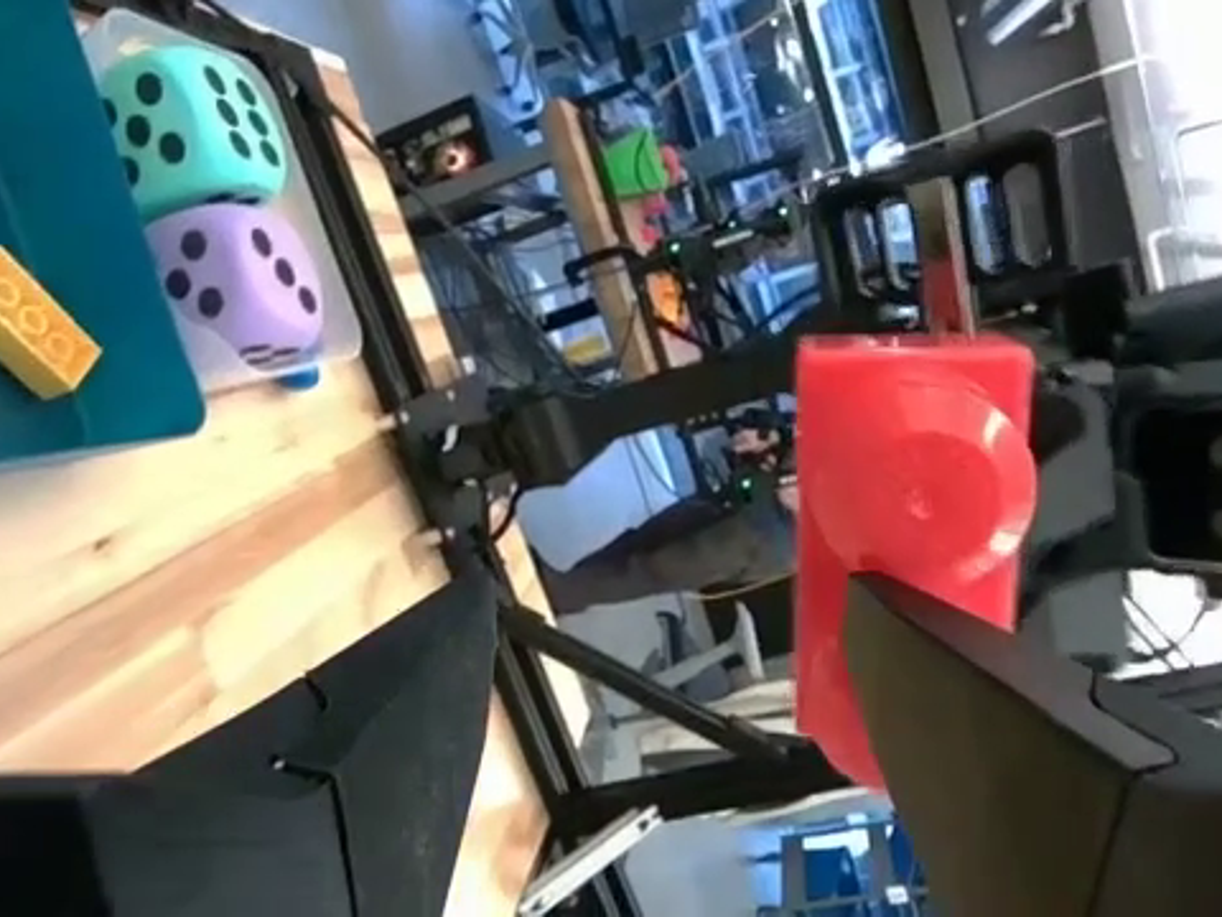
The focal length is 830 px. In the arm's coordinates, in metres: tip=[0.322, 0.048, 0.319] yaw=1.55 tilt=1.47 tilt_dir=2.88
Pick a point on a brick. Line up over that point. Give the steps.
Brick: pixel (907, 510)
Going straight down, the gripper lands at: (684, 610)
Gap right in the picture ≈ -0.004 m
Gap up in the picture ≈ 0.002 m
Picture right, in the arm's axes = (cos(yaw), sin(yaw)) = (cos(1.55), sin(1.55)) = (0.021, 1.000)
Picture up, in the arm's axes = (-sin(yaw), cos(yaw)) = (-1.000, 0.021)
Move = gap right × picture right + gap up × picture up = -0.004 × (0.021, 1.000) + 0.002 × (-1.000, 0.021) = (-0.002, -0.004) m
New position = tip + move = (0.322, 0.048) + (-0.002, -0.004) = (0.320, 0.044) m
Length of the move = √((-0.002)² + (-0.004)²) = 0.004 m
Lined up to begin with (within 0.02 m)? 0.004 < 0.02, so yes
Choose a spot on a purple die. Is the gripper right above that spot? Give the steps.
Purple die: pixel (238, 276)
Going straight down, the gripper lands at: (684, 610)
Gap right in the picture ≈ 0.005 m, after correcting for the viewing angle (in raw pixels, the point is left of the landing spot)
Gap up in the picture ≈ 0.347 m
Picture right, in the arm's axes = (cos(yaw), sin(yaw)) = (cos(1.55), sin(1.55)) = (0.021, 1.000)
Picture up, in the arm's axes = (-sin(yaw), cos(yaw)) = (-1.000, 0.021)
Move = gap right × picture right + gap up × picture up = 0.005 × (0.021, 1.000) + 0.347 × (-1.000, 0.021) = (-0.347, 0.012) m
New position = tip + move = (0.322, 0.048) + (-0.347, 0.012) = (-0.025, 0.060) m
Length of the move = √((-0.347)² + 0.012²) = 0.347 m
Lined up (within 0.02 m)? 0.347 ≥ 0.02, so no
